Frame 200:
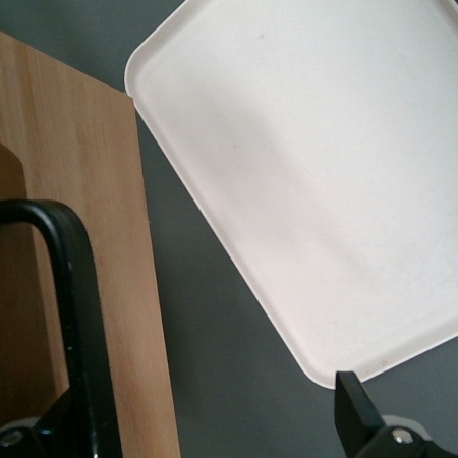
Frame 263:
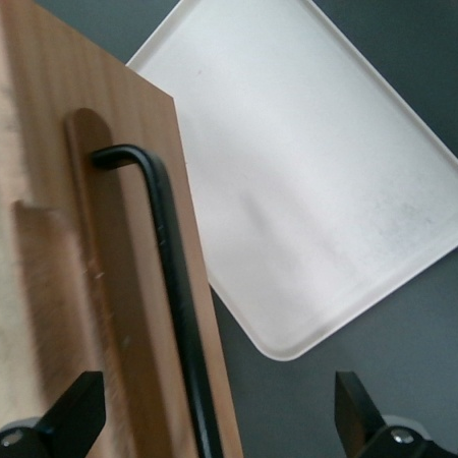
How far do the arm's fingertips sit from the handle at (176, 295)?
About 36 millimetres
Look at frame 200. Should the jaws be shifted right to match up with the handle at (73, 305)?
No
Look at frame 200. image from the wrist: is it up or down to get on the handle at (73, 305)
Up
